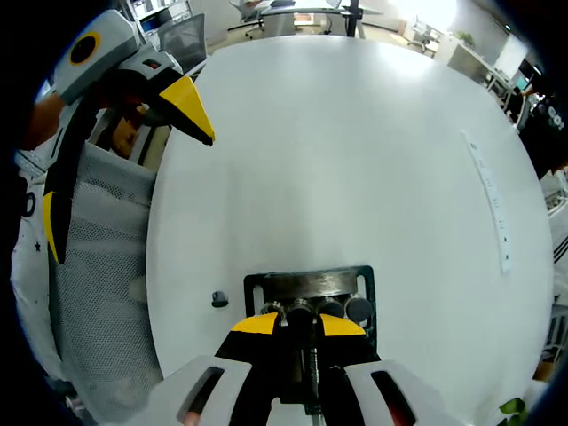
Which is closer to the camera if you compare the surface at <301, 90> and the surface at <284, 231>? the surface at <284, 231>
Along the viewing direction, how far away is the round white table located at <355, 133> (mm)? 234 millimeters
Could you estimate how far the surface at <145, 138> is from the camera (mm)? 1075 millimeters
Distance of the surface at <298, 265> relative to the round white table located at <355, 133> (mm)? 196 millimeters
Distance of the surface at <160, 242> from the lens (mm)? 209 millimeters
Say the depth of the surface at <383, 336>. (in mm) 168 millimeters
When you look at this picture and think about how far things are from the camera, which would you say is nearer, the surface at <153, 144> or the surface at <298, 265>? the surface at <298, 265>
